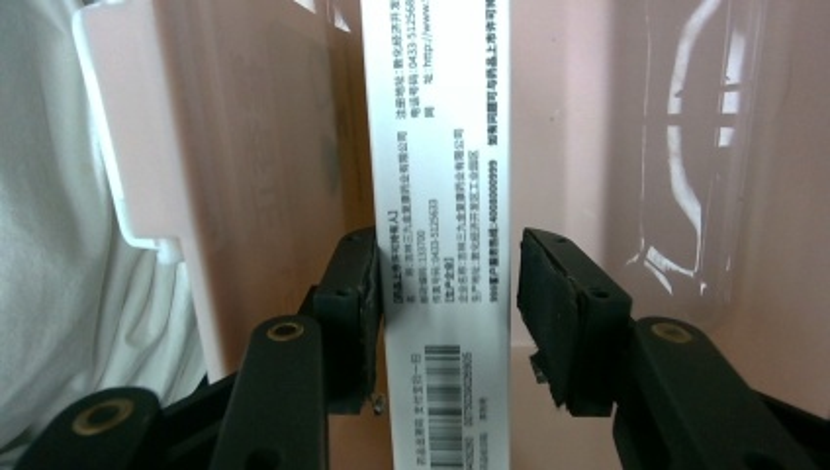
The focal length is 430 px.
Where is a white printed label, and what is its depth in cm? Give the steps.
Location: (437, 42)
Opposite edges: (378, 235), (507, 235)
Span in pixels = 507 - 378 = 129 px
True span ≈ 2.4 cm
Distance = focal length · true span / span in pixels = 430 · 2.4 / 129 = 8.0 cm
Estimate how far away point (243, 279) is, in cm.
6.9
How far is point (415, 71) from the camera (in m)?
0.082
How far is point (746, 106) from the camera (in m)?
0.160
